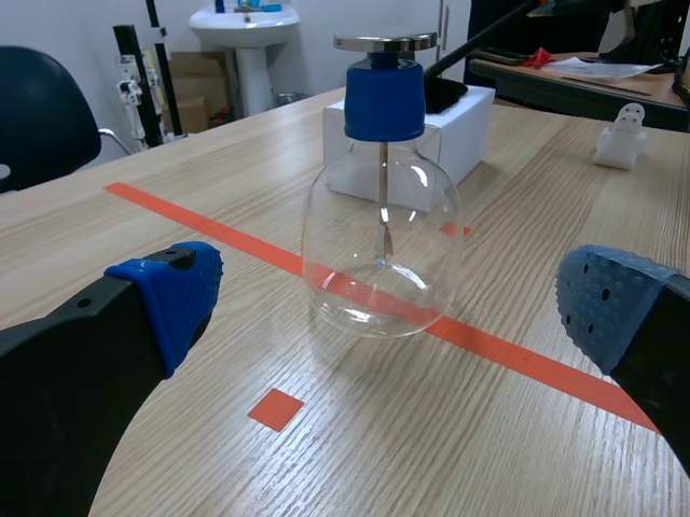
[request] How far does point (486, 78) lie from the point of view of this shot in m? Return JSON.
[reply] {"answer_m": 0.951}
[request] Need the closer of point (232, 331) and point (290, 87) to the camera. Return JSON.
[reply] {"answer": "point (232, 331)"}
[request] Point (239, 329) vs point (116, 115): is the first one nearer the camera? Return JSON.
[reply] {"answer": true}
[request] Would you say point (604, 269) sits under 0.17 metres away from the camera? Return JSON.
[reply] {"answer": true}
